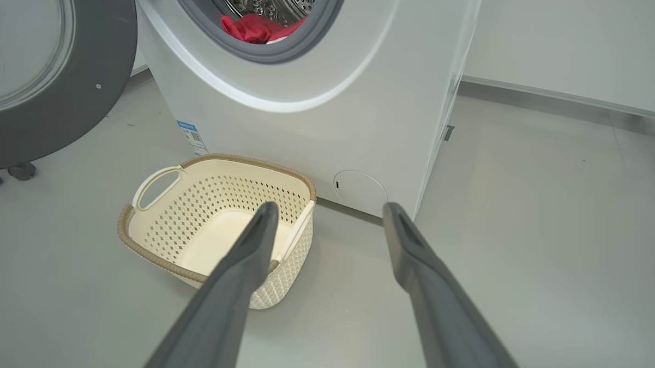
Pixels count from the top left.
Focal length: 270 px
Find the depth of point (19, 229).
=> ~561 mm.
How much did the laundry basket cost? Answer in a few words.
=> Can't tell from the photo
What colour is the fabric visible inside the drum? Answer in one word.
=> Red
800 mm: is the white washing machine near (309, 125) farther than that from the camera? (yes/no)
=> No.
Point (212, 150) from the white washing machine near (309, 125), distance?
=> ~295 mm.
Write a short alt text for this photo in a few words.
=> Empty basket beside an open washing machine
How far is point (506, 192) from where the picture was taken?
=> ~580 mm.
